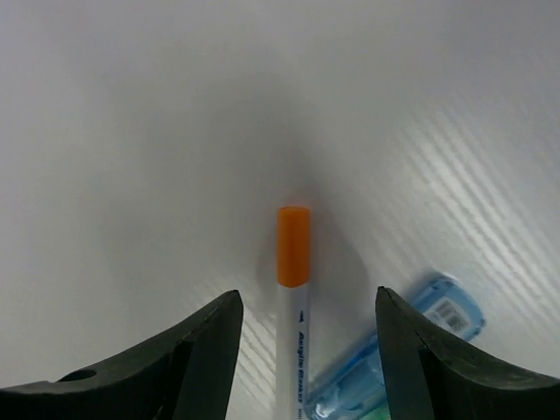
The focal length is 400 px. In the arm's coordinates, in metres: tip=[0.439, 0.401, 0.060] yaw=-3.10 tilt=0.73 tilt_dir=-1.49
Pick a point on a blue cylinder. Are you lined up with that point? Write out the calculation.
Blue cylinder: at (357, 390)
Going straight down, the gripper lands at: (310, 290)
Offset right in the picture ≈ 0.018 m
Offset up in the picture ≈ -0.042 m
Picture right, in the arm's axes = (cos(yaw), sin(yaw)) = (cos(-3.10), sin(-3.10)) = (-0.999, -0.042)
Picture up, in the arm's axes = (-sin(yaw), cos(yaw)) = (0.042, -0.999)
Move = offset right × picture right + offset up × picture up = 0.018 × (-0.999, -0.042) + (-0.042) × (0.042, -0.999) = (-0.020, 0.041) m
Goal = tip + move = (0.439, 0.401) + (-0.020, 0.041) = (0.419, 0.442) m
Distance to move = √((-0.020)² + 0.041²) = 0.046 m
Lined up (within 0.02 m)? 0.046 ≥ 0.02, so no
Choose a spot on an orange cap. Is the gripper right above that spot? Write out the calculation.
Orange cap: at (293, 248)
Going straight down, the gripper lands at: (310, 290)
Offset right in the picture ≈ -0.005 m
Offset up in the picture ≈ 0.017 m
Picture right, in the arm's axes = (cos(yaw), sin(yaw)) = (cos(-3.10), sin(-3.10)) = (-0.999, -0.042)
Picture up, in the arm's axes = (-sin(yaw), cos(yaw)) = (0.042, -0.999)
Move = offset right × picture right + offset up × picture up = -0.005 × (-0.999, -0.042) + 0.017 × (0.042, -0.999) = (0.006, -0.017) m
Goal = tip + move = (0.439, 0.401) + (0.006, -0.017) = (0.445, 0.384) m
Distance to move = √(0.006² + (-0.017)²) = 0.018 m
Lined up (within 0.02 m)? 0.018 < 0.02, so yes
